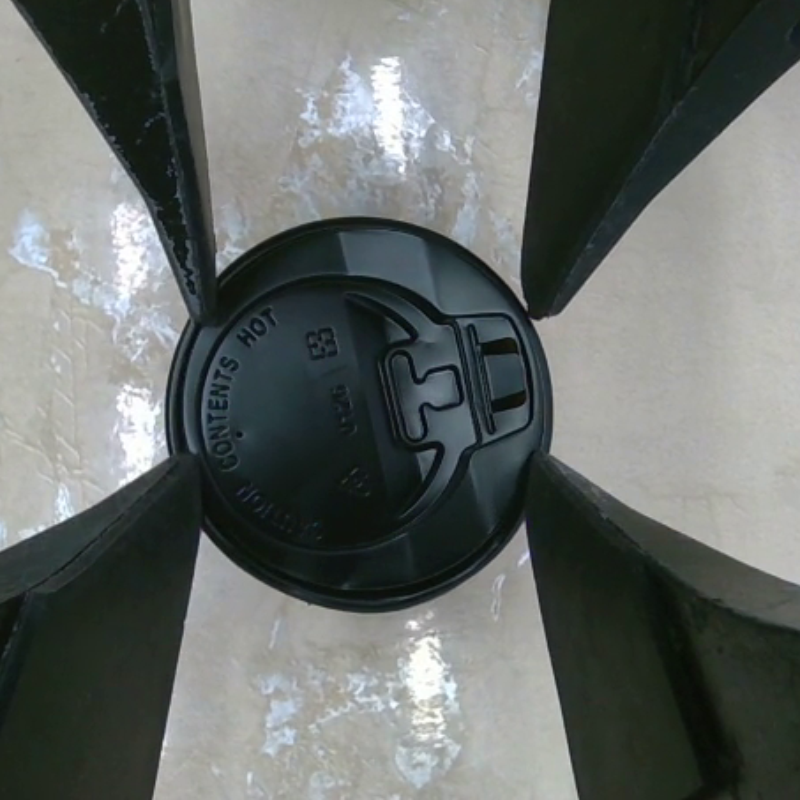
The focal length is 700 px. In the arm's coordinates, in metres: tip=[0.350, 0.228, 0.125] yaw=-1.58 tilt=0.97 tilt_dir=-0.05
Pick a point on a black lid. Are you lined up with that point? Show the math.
Black lid: pixel (359, 407)
Where the gripper would land if lowered straight down: (364, 470)
Error right in the image ~ -0.001 m
Error up in the image ~ 0.013 m
Image right, in the arm's axes = (cos(yaw), sin(yaw)) = (cos(-1.58), sin(-1.58)) = (-0.009, -1.000)
Image up, in the arm's axes = (-sin(yaw), cos(yaw)) = (1.000, -0.009)
Move = error right * image right + error up * image up = -0.001 * (-0.009, -1.000) + 0.013 * (1.000, -0.009) = (0.013, 0.001) m
New position = tip + move = (0.350, 0.228) + (0.013, 0.001) = (0.363, 0.229) m
Distance to move = sqrt(0.013**2 + 0.001**2) = 0.013 m
Lined up (within 0.02 m)? 0.013 < 0.02, so yes
